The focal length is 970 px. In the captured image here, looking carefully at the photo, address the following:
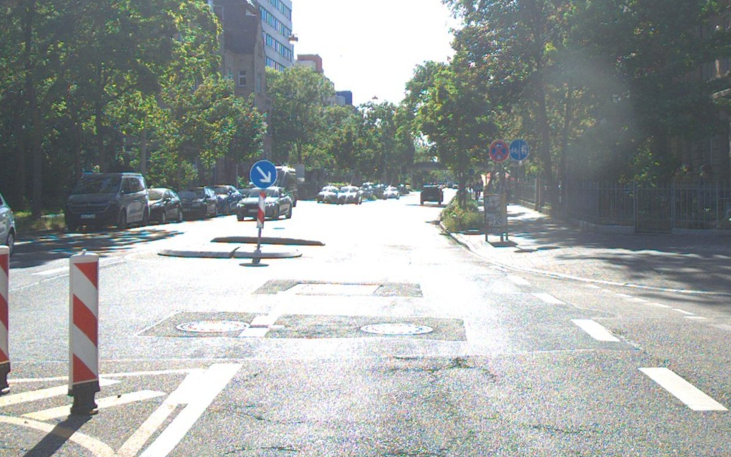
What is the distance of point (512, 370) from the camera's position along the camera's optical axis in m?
8.05

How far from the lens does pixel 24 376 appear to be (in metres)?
7.78

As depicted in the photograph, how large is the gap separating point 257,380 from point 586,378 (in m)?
2.62

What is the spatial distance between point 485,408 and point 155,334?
4.45 m

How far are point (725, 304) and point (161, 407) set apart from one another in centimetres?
845

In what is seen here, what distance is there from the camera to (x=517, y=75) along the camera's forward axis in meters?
43.6

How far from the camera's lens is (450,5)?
45966 millimetres

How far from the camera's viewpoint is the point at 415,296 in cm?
1334

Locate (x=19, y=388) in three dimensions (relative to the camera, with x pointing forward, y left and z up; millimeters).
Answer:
(7449, 2581, -1133)

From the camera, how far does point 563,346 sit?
9.21m

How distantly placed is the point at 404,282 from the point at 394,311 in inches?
148

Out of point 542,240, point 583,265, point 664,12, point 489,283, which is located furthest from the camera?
point 664,12

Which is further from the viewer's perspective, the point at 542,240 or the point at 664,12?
the point at 664,12

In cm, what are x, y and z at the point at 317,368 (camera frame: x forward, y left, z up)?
(826, 40, -113)

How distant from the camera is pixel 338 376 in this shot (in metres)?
7.81

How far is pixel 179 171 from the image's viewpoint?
63.3 metres

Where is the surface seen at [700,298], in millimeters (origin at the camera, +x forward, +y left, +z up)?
(13227, -4650, -932)

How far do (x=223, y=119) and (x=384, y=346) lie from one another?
1775 inches

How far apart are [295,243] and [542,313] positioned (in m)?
14.6

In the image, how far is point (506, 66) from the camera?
44960 mm

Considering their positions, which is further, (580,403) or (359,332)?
(359,332)

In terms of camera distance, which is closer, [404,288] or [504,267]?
[404,288]

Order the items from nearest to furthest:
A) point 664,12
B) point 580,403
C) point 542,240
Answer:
1. point 580,403
2. point 542,240
3. point 664,12
